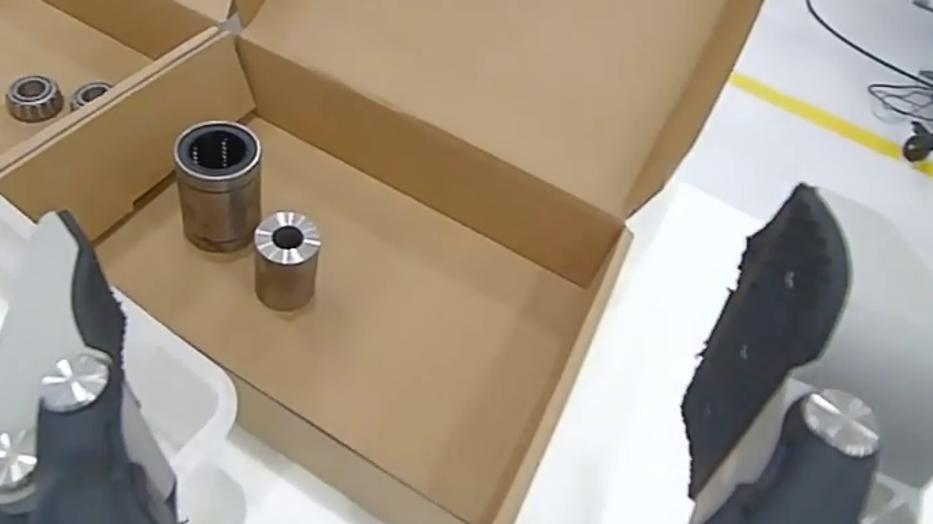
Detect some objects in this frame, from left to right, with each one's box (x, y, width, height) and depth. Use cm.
metal bearing: [5, 75, 60, 49], 46.5 cm
metal cylinder: [174, 122, 88, 130], 40.9 cm
metal cylinder: [254, 212, 67, 100], 38.8 cm

